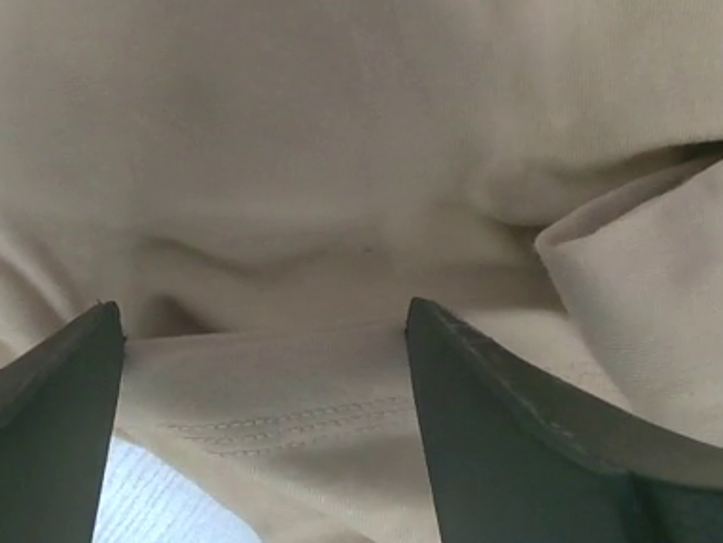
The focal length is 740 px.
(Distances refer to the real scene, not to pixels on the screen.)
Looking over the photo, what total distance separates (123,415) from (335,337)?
4.9cm

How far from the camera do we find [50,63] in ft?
0.433

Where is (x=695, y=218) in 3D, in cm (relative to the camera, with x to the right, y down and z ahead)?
(6.7, -1.1, 15.8)

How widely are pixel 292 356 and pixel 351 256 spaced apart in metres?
0.024

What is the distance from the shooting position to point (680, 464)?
0.238ft

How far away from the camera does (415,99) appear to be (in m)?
0.142

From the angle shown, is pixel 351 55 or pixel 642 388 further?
pixel 642 388

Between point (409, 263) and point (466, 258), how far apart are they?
12mm

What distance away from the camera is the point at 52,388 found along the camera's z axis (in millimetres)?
100

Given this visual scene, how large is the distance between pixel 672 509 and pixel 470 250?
10.4 centimetres

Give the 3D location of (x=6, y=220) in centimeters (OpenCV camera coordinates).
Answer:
(-7.2, -1.0, 14.1)

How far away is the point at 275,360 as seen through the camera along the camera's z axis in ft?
0.507

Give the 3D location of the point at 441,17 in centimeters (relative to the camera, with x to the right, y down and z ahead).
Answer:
(1.5, -4.7, 13.7)

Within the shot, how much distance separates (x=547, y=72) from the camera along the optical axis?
0.470ft

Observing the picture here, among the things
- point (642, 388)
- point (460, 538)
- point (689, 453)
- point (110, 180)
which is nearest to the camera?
point (689, 453)

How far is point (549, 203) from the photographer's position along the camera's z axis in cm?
15.6

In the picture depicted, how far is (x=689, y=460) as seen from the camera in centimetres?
7.5

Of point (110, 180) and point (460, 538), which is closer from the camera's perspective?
point (460, 538)

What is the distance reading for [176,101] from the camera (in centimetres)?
13.7

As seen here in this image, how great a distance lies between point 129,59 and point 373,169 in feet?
0.169

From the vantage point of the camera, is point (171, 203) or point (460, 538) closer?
point (460, 538)

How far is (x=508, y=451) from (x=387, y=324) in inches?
2.81

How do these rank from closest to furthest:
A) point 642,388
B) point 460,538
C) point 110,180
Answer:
point 460,538 → point 110,180 → point 642,388
